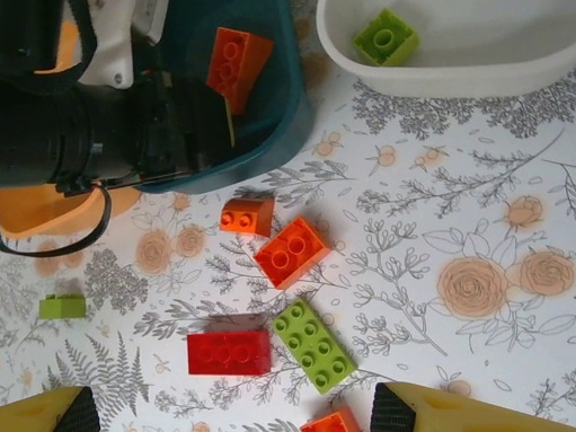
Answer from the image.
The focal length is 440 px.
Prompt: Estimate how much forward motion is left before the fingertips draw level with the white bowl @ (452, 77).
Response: Moving straight along its axis, the tool tip reaches the level of the white bowl @ (452, 77) after 0.184 m.

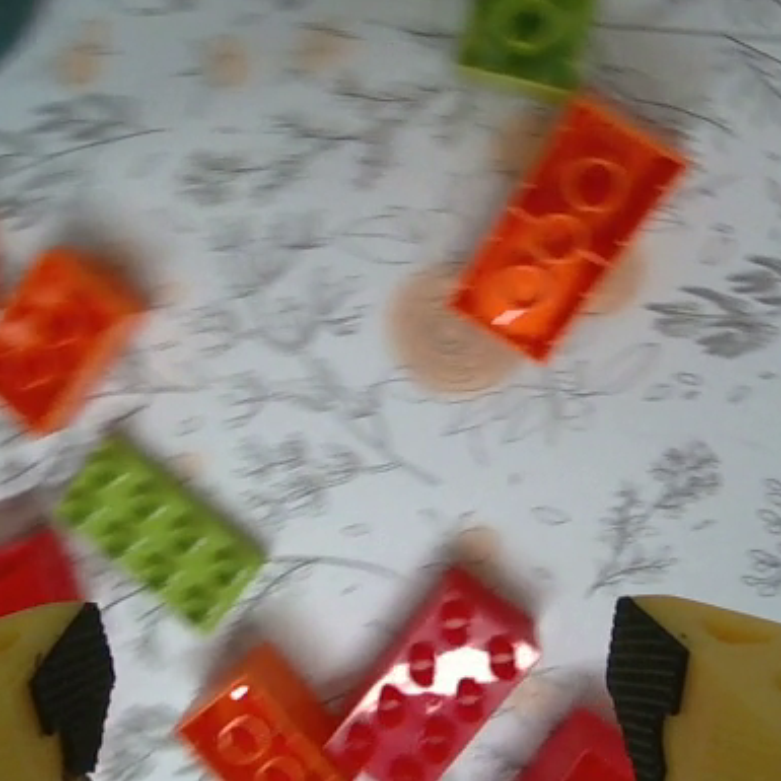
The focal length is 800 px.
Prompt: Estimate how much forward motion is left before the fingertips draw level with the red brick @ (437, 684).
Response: Moving straight along its axis, the tool tip reaches the level of the red brick @ (437, 684) after 0.091 m.

